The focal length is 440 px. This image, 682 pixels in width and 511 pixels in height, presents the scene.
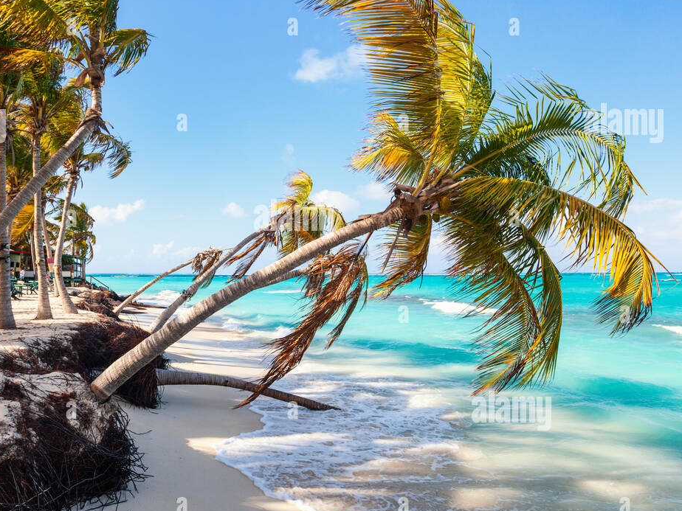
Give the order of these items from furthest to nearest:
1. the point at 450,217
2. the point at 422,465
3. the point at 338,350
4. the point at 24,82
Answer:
1. the point at 338,350
2. the point at 24,82
3. the point at 422,465
4. the point at 450,217

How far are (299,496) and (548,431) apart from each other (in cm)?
641

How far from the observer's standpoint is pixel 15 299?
18.4 meters

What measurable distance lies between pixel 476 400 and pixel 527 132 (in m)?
8.47

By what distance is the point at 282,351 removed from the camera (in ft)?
16.6

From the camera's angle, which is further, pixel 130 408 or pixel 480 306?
pixel 130 408

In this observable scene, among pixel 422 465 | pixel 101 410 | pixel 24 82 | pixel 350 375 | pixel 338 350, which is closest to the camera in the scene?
pixel 101 410

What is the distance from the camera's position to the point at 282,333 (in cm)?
2599

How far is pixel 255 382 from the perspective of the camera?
10.5 m

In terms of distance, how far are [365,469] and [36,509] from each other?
4.39 metres

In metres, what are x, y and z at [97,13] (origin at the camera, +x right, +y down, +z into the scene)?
(-3.75, -3.72, 6.38)

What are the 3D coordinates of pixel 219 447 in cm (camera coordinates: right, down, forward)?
(-193, 303, 678)

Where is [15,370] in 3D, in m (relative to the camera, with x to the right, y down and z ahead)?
(-4.50, 1.60, 5.62)

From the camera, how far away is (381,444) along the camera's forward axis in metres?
7.85

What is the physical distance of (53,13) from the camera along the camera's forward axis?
614cm

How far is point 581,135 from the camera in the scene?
5337 mm

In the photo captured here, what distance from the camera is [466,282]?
5775mm

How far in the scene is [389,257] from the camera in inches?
236

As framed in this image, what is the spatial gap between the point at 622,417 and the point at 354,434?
7419mm

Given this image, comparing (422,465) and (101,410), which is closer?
(101,410)

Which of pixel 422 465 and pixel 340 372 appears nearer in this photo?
pixel 422 465

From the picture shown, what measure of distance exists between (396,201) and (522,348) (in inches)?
93.8

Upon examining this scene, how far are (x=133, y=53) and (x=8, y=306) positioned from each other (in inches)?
249
